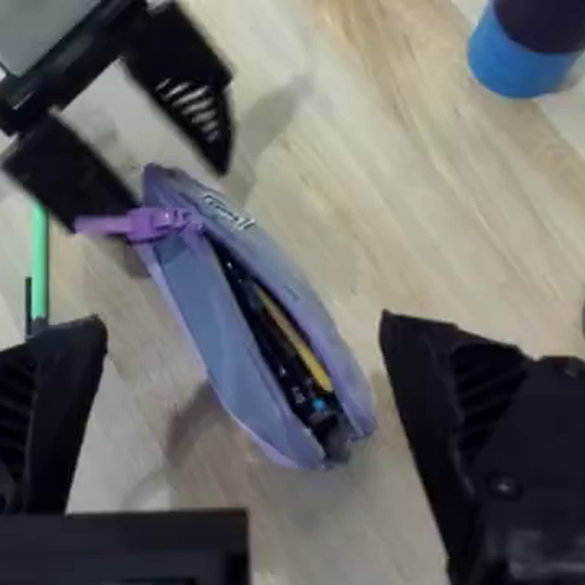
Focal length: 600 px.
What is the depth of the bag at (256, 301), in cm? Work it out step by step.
Actual span ~ 7.4 cm
Edge pixels: (197, 351), (297, 268)
Span in pixels = sqrt((297 - 197)**2 + (351 - 268)**2) = 130 px
Depth = focal length * actual span / span in pixels = 600 * 7.4 / 130 = 34.2 cm
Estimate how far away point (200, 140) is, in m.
0.348
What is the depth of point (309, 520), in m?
0.390
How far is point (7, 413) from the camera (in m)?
0.138
